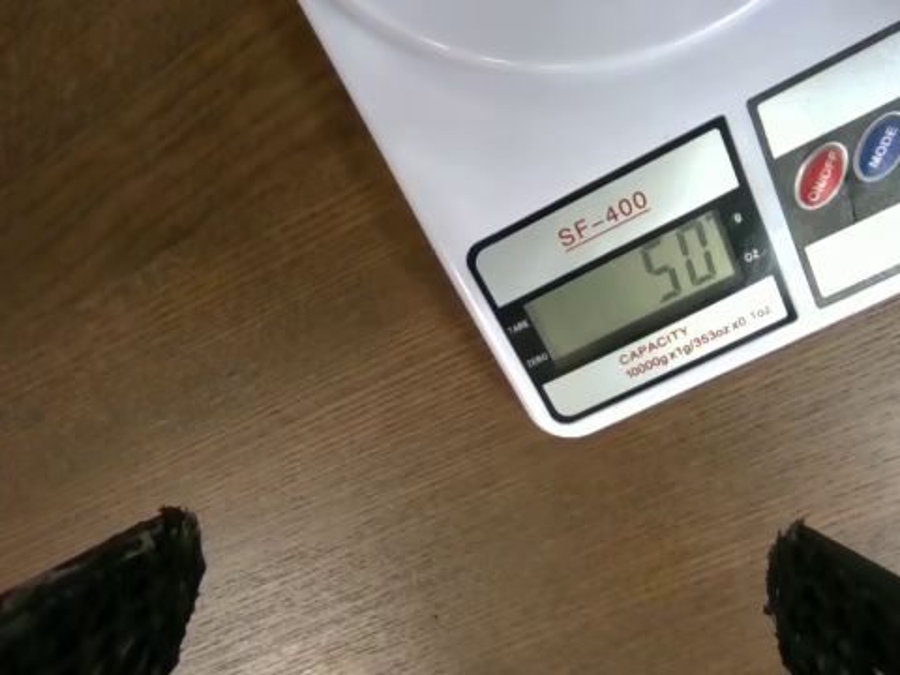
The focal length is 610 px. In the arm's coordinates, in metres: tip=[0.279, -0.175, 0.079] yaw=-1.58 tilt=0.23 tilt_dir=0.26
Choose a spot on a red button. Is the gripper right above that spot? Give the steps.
Red button: at (822, 175)
Going straight down, the gripper lands at: (510, 402)
Offset right in the picture ≈ 0.073 m
Offset up in the picture ≈ 0.060 m
Picture right, in the arm's axes = (cos(yaw), sin(yaw)) = (cos(-1.58), sin(-1.58)) = (-0.009, -1.000)
Picture up, in the arm's axes = (-sin(yaw), cos(yaw)) = (1.000, -0.009)
Move = offset right × picture right + offset up × picture up = 0.073 × (-0.009, -1.000) + 0.060 × (1.000, -0.009) = (0.059, -0.074) m
Target = tip + move = (0.279, -0.175) + (0.059, -0.074) = (0.338, -0.249) m
Length of the move = √(0.059² + (-0.074)²) = 0.095 m
Lined up (within 0.02 m)? 0.095 ≥ 0.02, so no
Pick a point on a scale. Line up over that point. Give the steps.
Scale: at (696, 169)
Going straight down, the gripper lands at: (510, 402)
Offset right in the picture ≈ 0.042 m
Offset up in the picture ≈ 0.060 m
Picture right, in the arm's axes = (cos(yaw), sin(yaw)) = (cos(-1.58), sin(-1.58)) = (-0.009, -1.000)
Picture up, in the arm's axes = (-sin(yaw), cos(yaw)) = (1.000, -0.009)
Move = offset right × picture right + offset up × picture up = 0.042 × (-0.009, -1.000) + 0.060 × (1.000, -0.009) = (0.060, -0.043) m
Target = tip + move = (0.279, -0.175) + (0.060, -0.043) = (0.339, -0.218) m
Length of the move = √(0.060² + (-0.043)²) = 0.074 m
Lined up before moving (within 0.02 m)? 0.074 ≥ 0.02, so no
